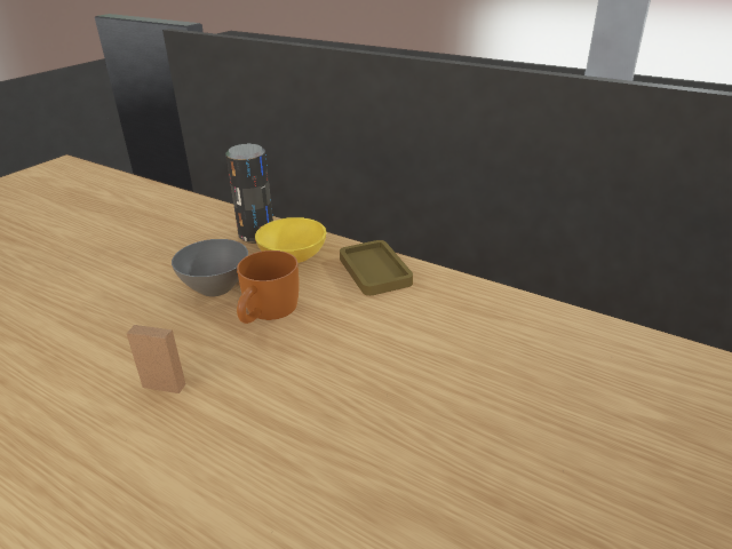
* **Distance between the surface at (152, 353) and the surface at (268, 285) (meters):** 0.148
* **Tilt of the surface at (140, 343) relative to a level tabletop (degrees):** 90
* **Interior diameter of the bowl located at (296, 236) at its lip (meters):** 0.091
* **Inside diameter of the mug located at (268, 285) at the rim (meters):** 0.067
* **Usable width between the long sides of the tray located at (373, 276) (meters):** 0.056
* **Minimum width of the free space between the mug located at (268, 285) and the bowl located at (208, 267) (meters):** 0.007
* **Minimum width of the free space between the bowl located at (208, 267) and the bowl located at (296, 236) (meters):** 0.029
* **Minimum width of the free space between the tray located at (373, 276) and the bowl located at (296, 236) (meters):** 0.023
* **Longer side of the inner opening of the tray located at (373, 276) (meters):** 0.093
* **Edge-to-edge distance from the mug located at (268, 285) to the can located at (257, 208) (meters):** 0.124
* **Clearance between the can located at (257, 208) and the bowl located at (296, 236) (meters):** 0.006
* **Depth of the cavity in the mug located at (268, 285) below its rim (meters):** 0.056
